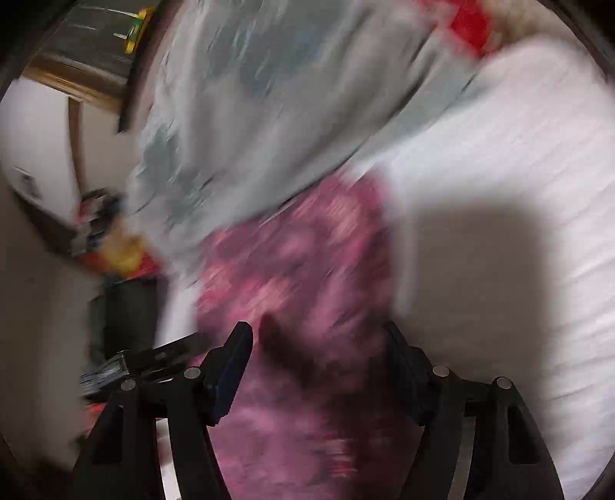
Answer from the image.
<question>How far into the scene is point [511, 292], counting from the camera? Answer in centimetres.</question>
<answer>Depth: 7.1 centimetres.</answer>
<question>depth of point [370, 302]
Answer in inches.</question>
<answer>4.7 inches, roughly.</answer>
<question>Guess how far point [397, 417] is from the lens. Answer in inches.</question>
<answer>I'd estimate 3.3 inches.</answer>
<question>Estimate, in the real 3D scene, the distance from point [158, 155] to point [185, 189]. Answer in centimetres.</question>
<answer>Estimated: 6.9 centimetres.</answer>
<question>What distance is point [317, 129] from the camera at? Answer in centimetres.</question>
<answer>Depth: 18.5 centimetres.</answer>
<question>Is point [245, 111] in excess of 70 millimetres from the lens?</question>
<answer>Yes.</answer>
